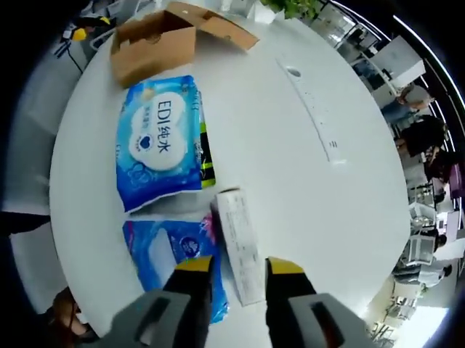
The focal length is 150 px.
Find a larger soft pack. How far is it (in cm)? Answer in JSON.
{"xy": [160, 141], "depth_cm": 15.4}
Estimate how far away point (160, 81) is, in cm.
15.7
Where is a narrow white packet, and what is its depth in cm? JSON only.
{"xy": [240, 243], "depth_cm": 12.9}
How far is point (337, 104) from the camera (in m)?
0.308
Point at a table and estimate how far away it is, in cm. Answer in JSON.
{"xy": [305, 182], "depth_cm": 22.8}
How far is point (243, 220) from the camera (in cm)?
13.3
